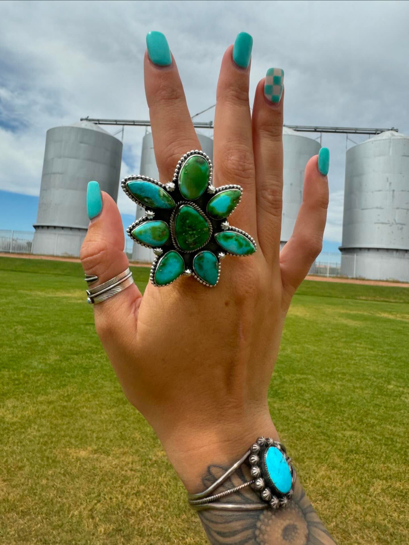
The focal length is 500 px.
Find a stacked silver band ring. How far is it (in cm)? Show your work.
Position in the image: (109, 287)
Edges: (86, 300), (131, 276)
Apparent size = √((131 - 86)² + (300 - 276)²) = 51 px
Actual size ≈ 2.5 cm
Depth = focal length · actual size / apparent size = 500 · 2.5 / 51 = 24.5 cm
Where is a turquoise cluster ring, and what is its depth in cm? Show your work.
Position in the image: (187, 221)
Edges: (177, 162), (213, 285)
Apparent size = √((213 - 177)² + (285 - 162)²) = 128 px
Actual size ≈ 5.8 cm
Depth = focal length · actual size / apparent size = 500 · 5.8 / 128 = 22.7 cm
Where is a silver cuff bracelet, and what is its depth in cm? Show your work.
Position in the image: (261, 483)
Edges: (192, 508), (290, 463)
Apparent size = √((290 - 192)² + (508 - 463)²) = 108 px
Actual size ≈ 4.9 cm
Depth = focal length · actual size / apparent size = 500 · 4.9 / 108 = 22.7 cm
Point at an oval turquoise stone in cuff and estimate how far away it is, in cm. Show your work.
Position in the image: (278, 470)
Edges: (270, 446), (286, 492)
Apparent size = √((286 - 270)² + (492 - 446)²) = 49 px
Actual size ≈ 2.3 cm
Depth = focal length · actual size / apparent size = 500 · 2.3 / 49 = 23.5 cm
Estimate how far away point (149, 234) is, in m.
0.220
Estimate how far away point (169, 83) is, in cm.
24.2
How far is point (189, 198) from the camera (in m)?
0.224
